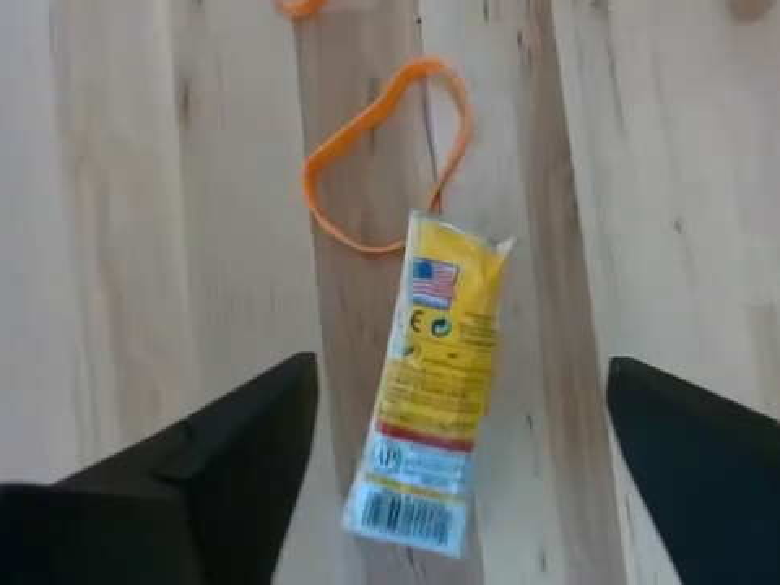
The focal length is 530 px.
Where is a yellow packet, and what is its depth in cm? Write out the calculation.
Location: (407, 509)
Edge pixels: (401, 542), (470, 235)
Size in the image = √((470 − 401)² + (542 − 235)²) = 315 px
Real size ≈ 9.1 cm
Depth = focal length × real size ÷ size in the image = 530 × 9.1 ÷ 315 = 15.3 cm
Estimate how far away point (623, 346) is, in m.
0.168
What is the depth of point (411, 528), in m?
0.151
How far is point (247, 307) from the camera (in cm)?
17.7
